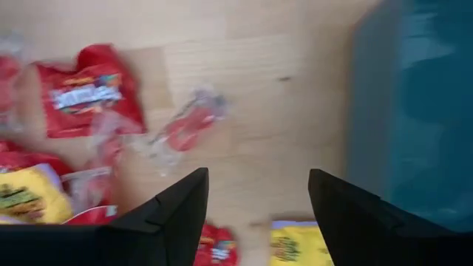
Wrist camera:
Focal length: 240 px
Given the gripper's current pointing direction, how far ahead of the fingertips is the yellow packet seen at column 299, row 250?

approx. 3 in

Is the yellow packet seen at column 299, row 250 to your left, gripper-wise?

no

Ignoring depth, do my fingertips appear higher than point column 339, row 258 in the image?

yes

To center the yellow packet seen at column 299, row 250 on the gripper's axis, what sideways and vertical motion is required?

right by 2 in and down by 5 in

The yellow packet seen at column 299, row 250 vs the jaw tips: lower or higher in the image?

lower

